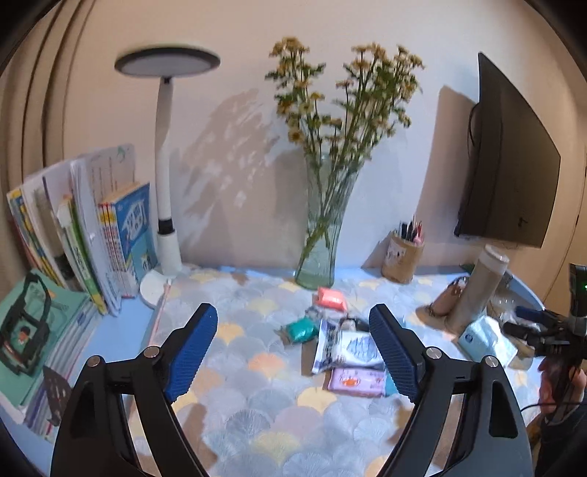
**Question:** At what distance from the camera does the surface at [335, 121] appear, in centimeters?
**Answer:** It's 34.3 cm away.

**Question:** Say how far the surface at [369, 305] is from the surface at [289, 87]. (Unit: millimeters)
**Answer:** They're about 461 mm apart.

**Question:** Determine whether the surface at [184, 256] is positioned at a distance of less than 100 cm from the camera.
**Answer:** Yes

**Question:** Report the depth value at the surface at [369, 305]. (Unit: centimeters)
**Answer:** Looks like 45.4 cm.

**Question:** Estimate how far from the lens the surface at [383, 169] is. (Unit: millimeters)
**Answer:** 487 mm, roughly.

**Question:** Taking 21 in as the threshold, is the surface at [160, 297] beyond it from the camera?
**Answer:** No

